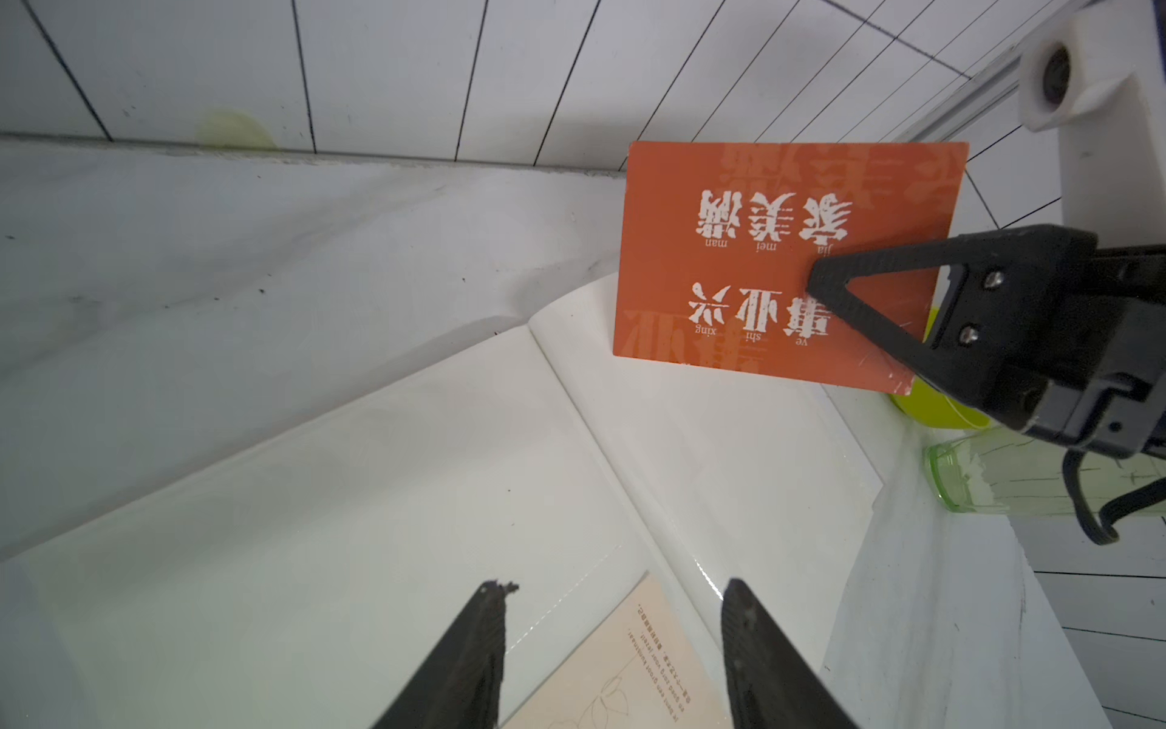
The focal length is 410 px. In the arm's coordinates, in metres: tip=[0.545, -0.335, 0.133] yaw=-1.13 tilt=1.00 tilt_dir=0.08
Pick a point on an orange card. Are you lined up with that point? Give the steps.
Orange card: pixel (735, 214)
Spot straight below the gripper: (489, 586)
Error right in the image ~ 0.073 m
Error up in the image ~ 0.146 m
Image right, in the arm's axes = (cos(yaw), sin(yaw)) = (cos(-1.13), sin(-1.13)) = (0.427, -0.904)
Image up, in the arm's axes = (-sin(yaw), cos(yaw)) = (0.904, 0.427)
Move = error right * image right + error up * image up = 0.073 * (0.427, -0.904) + 0.146 * (0.904, 0.427) = (0.163, -0.004) m
New position = tip + move = (0.545, -0.335) + (0.163, -0.004) = (0.708, -0.339) m
Distance to move = sqrt(0.163**2 + (-0.004)**2) = 0.163 m
Lined up (within 0.02 m)? 0.163 >= 0.02, so no
